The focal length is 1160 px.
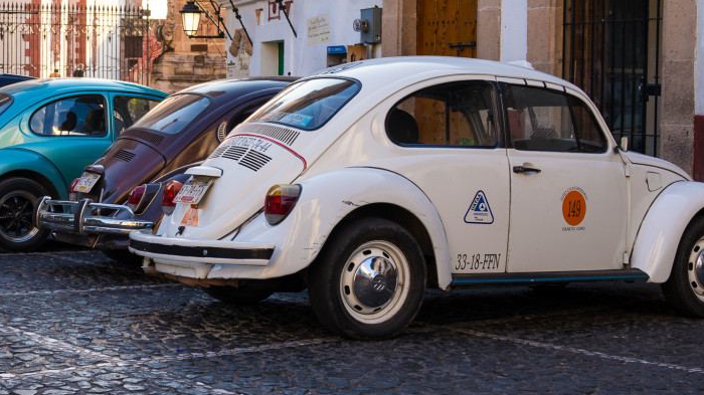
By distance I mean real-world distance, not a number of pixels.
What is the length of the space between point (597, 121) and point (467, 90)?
1.06 m

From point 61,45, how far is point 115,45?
14.0 m

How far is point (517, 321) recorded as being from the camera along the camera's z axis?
24.1 feet

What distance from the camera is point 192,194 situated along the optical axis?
6594mm

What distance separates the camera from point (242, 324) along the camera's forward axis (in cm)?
683

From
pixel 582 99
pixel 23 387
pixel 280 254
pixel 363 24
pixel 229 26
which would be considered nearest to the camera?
pixel 23 387

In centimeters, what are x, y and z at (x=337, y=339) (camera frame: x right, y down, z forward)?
(-8, 78, 640)

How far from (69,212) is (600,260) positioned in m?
4.04

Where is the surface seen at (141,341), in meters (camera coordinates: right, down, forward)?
(-1.14, 0.78, 6.24)

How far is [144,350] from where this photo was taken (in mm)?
5997

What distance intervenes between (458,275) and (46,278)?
353cm

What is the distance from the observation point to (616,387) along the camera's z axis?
547cm

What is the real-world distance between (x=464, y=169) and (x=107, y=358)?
7.70ft

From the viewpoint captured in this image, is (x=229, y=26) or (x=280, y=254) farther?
(x=229, y=26)

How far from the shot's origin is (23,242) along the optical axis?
10.3 metres

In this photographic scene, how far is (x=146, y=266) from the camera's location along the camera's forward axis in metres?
6.70

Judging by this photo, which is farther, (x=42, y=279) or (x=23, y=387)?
(x=42, y=279)

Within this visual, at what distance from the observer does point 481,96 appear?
707 cm

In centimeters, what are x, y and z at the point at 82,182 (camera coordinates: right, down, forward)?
(-210, -12, 896)

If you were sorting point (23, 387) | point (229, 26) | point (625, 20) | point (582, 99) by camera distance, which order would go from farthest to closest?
point (229, 26) → point (625, 20) → point (582, 99) → point (23, 387)

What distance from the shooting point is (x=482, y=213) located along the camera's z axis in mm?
6819

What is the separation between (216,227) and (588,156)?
251 cm

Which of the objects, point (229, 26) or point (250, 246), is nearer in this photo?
point (250, 246)
